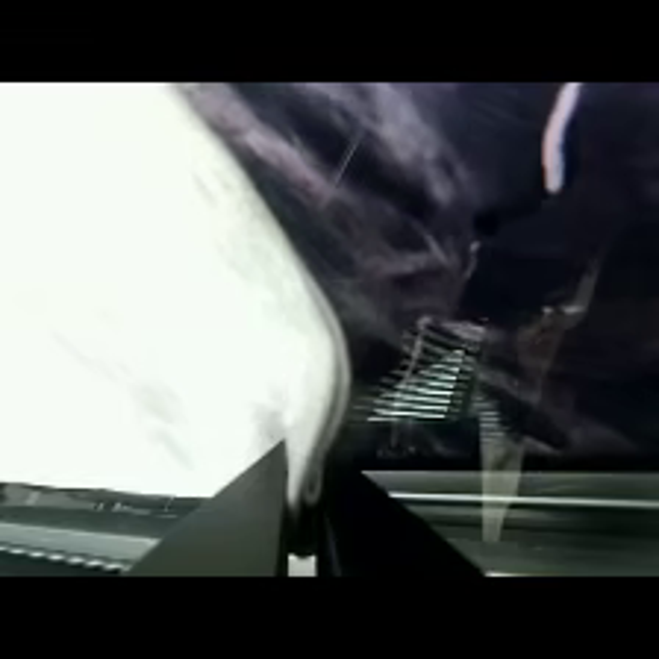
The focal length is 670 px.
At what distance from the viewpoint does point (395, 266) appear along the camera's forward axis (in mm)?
127

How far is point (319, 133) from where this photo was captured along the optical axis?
0.110 m

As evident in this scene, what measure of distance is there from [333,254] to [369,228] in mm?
10

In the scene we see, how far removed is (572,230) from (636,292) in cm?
1.7

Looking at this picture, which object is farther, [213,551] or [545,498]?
[545,498]

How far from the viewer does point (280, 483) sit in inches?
5.29

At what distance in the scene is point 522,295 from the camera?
0.122 meters

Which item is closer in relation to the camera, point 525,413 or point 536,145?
point 536,145

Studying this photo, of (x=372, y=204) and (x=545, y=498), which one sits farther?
(x=545, y=498)

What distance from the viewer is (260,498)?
126 mm

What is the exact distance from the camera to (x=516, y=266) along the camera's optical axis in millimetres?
117

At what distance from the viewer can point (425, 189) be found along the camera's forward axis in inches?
4.39

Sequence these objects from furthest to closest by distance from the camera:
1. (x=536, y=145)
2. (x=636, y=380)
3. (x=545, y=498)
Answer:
(x=545, y=498) → (x=636, y=380) → (x=536, y=145)

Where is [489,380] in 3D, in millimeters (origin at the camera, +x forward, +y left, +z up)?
(142, -43, -3)

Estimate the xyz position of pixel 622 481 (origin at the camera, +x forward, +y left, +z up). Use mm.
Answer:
(153, -76, -26)

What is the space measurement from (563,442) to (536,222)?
61mm

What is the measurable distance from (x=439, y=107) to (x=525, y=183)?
0.018m

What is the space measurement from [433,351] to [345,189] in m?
0.042

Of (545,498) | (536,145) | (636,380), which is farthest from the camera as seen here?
(545,498)

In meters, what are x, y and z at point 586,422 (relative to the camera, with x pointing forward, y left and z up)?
(0.143, -0.063, -0.012)

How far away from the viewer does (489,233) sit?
0.374 feet

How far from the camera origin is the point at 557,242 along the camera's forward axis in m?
0.111

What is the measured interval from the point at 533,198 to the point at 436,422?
66mm
